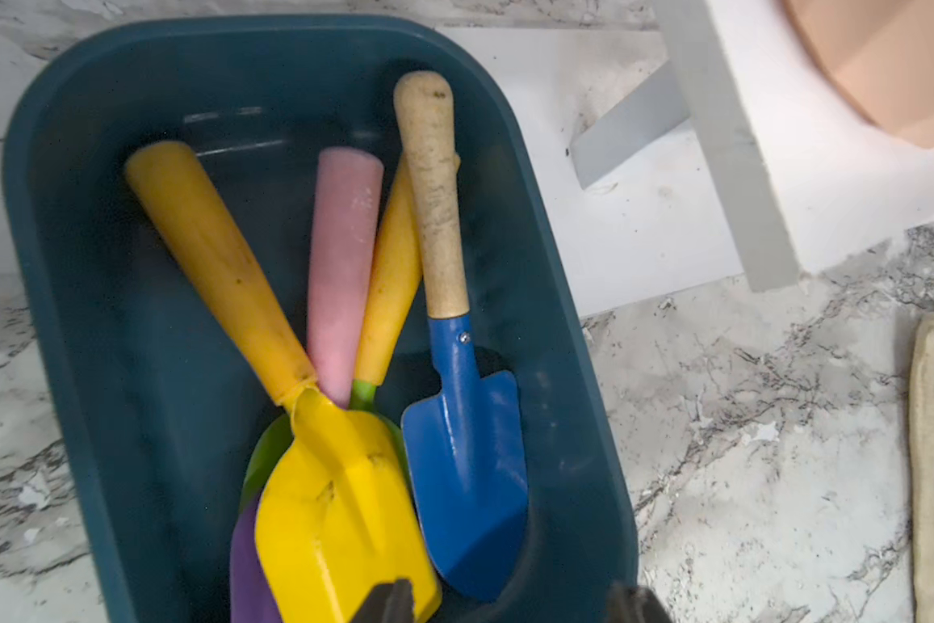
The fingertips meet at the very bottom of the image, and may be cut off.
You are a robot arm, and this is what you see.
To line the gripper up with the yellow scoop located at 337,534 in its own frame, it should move 6 cm left and 7 cm down.
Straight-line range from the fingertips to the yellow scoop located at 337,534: 12 cm.
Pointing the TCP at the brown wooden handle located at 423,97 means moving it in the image up.
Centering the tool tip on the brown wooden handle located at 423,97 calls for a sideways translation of 3 cm left.
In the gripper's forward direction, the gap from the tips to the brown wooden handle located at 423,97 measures 15 cm.
